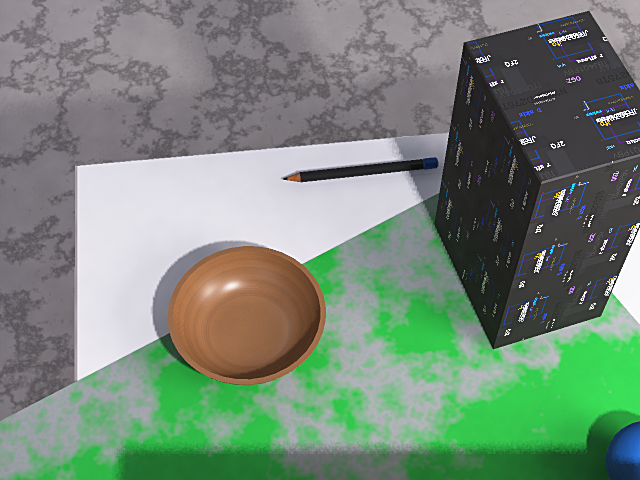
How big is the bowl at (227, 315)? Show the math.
Real span ≈ 8.6 cm
Endpoints: (168, 315), (325, 315)
Span in pixels = 325 - 168 = 157 px
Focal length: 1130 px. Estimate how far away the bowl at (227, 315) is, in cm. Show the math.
Depth = focal length * real span / span in pixels = 1130 * 8.6 / 157 = 61.9 cm
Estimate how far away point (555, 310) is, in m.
0.623
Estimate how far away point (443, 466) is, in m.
0.602
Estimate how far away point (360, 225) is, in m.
0.686
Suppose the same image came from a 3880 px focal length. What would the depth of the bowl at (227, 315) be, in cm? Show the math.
Depth = focal length * real span / span in pixels = 3880 * 8.6 / 157 = 212.5 cm
